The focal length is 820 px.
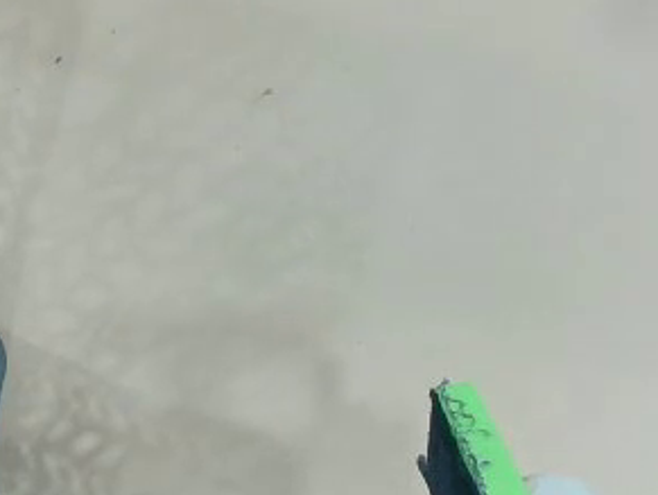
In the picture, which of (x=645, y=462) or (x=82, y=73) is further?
(x=645, y=462)

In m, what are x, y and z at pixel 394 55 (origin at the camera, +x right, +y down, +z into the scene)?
(0.026, -0.073, 0.309)

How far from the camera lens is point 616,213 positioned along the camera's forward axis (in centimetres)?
31.7

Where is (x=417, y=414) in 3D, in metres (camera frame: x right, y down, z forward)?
(0.035, 0.065, 0.316)

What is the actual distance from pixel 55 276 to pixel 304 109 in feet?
0.381

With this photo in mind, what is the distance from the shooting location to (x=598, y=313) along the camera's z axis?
318mm

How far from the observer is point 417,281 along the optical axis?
1.027 feet

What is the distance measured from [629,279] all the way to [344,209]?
4.72 inches

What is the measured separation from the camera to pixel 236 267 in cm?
30.9

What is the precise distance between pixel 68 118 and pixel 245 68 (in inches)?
2.81

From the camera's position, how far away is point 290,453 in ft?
1.029

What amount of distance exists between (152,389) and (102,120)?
0.349ft

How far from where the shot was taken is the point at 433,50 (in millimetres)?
309

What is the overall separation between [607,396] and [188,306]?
0.172m

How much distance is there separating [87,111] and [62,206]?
0.126 feet

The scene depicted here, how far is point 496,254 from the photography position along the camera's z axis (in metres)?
0.314

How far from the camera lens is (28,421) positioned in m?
0.307

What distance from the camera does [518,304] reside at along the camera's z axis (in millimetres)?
316

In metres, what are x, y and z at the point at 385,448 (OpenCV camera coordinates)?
(0.023, 0.079, 0.316)
